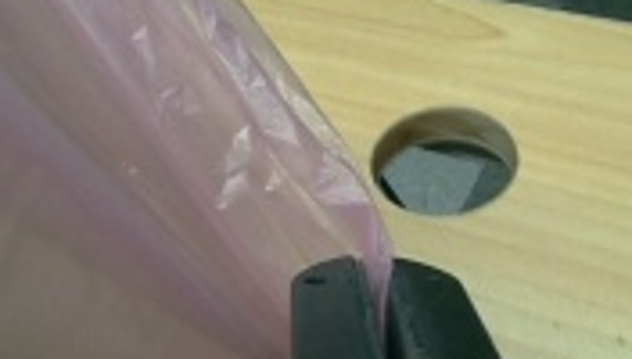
Q1. Depth estimate for pixel (346, 55), please. [centimeters] Round it.
A1. 31

Q2. Give a pixel on the table, and its distance along the optical axis in centimeters.
A2. (447, 163), 28cm

